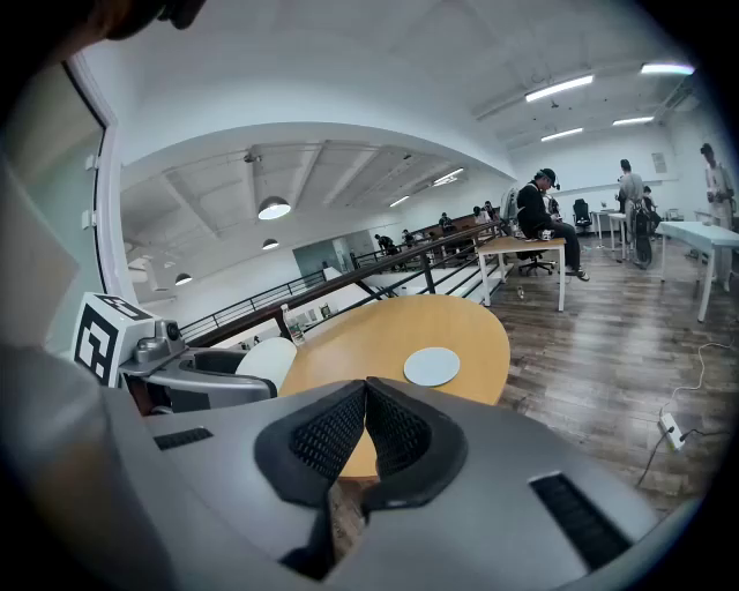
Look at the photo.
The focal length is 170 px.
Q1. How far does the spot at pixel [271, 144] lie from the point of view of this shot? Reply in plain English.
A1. Somewhere near 2.27 m.

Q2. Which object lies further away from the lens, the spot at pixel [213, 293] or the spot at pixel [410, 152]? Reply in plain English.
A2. Probably the spot at pixel [213, 293].

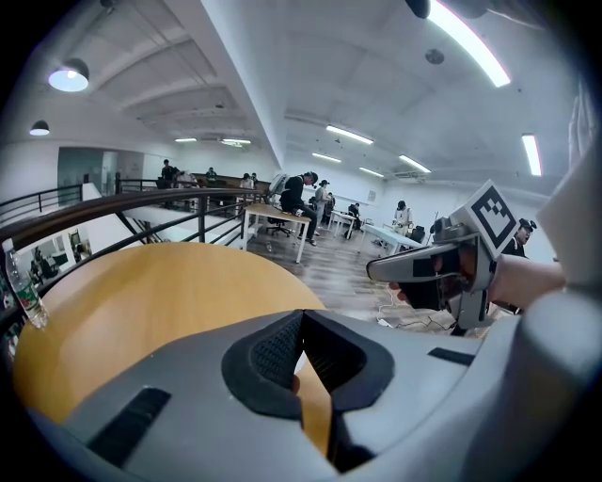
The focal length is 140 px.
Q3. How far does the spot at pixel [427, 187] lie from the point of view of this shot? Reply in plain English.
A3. Somewhere near 4.39 m.

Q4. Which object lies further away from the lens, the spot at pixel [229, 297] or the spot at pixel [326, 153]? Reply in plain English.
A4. Probably the spot at pixel [326, 153].

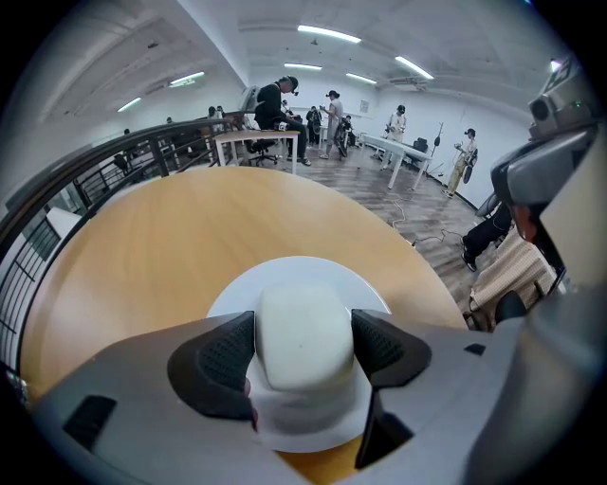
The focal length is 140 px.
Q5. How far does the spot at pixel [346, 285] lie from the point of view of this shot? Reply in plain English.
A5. Somewhere near 0.12 m.

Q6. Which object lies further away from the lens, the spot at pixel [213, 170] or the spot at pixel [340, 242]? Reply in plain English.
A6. Probably the spot at pixel [213, 170].

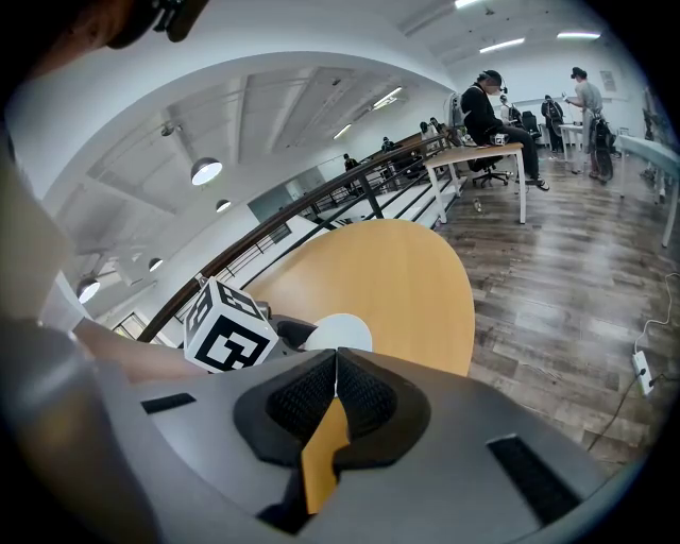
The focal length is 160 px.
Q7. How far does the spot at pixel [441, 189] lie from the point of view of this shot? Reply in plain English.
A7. Somewhere near 2.08 m.

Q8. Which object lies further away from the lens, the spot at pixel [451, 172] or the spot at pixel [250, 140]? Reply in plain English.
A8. Probably the spot at pixel [250, 140].

